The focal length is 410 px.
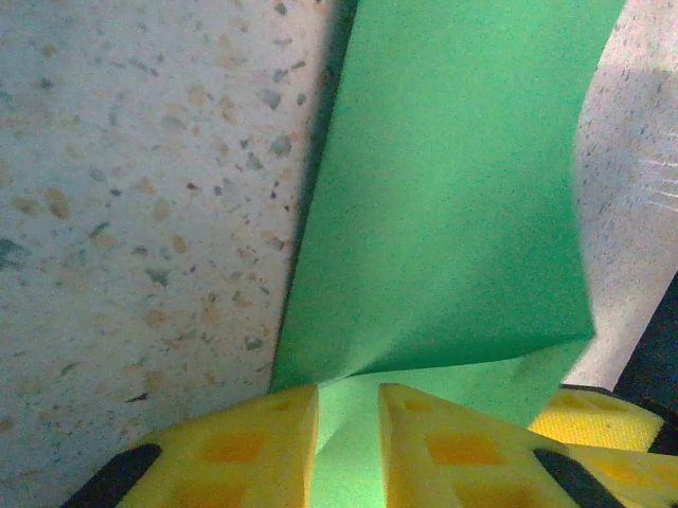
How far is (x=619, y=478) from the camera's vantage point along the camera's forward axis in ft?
0.285

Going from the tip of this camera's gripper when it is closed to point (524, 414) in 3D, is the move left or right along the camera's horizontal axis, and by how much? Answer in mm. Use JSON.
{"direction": "right", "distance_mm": 52}

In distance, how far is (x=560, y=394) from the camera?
12.6 centimetres

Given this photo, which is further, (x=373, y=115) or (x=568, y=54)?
(x=568, y=54)

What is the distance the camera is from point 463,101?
87mm

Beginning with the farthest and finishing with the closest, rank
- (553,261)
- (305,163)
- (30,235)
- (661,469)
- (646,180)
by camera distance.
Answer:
1. (646,180)
2. (553,261)
3. (661,469)
4. (305,163)
5. (30,235)

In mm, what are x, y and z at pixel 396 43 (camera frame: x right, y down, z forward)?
(10, -35, 69)

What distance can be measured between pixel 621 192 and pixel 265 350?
193 mm

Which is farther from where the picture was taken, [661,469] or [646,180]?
[646,180]

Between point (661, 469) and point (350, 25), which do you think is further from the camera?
point (661, 469)

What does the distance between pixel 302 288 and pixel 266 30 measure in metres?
0.043

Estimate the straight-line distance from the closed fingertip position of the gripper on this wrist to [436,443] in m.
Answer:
0.031

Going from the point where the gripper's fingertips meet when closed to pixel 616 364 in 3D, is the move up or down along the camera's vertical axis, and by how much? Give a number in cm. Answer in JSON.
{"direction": "down", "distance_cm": 8.5}

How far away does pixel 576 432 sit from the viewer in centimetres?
11.5

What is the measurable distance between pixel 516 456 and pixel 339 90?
0.204ft

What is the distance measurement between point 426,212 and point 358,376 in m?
0.043

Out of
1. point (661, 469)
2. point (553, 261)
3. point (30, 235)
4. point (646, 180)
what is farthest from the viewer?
point (646, 180)

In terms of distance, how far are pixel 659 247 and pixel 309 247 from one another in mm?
362

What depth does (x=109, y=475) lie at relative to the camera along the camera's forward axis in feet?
0.184

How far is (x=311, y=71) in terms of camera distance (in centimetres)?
6.0

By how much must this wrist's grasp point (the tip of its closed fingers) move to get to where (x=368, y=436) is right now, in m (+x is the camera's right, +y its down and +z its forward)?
(0.007, 0.016, 0.020)

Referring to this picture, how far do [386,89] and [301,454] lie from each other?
66 millimetres

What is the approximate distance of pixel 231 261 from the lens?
6.4 cm

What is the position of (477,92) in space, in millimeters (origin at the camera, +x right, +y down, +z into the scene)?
(30, -35, 89)

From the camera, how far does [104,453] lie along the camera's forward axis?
6.3cm

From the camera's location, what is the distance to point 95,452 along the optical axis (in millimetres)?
61

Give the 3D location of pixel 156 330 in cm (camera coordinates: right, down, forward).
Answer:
(-2.7, 1.1, 6.0)
